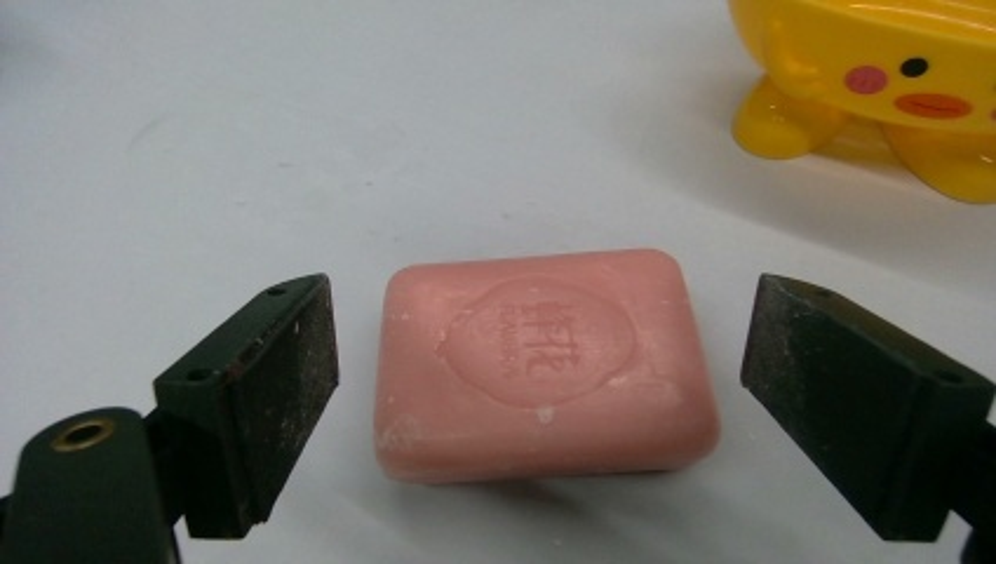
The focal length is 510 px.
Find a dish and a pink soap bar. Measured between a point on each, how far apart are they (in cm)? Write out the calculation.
Dish: at (870, 81), depth ≈ 13.7 cm
Pink soap bar: at (543, 358), depth ≈ 11.7 cm
Difference across the image ≈ 11.5 cm
Depth difference = 13.7 − 11.7 = 2.0 cm
Distance = √(difference across the image² + depth difference²) = √(11.5² + 2.0²) = 11.7 cm
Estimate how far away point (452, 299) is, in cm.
12.7
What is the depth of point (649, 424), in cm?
11.1
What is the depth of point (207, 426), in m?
0.06
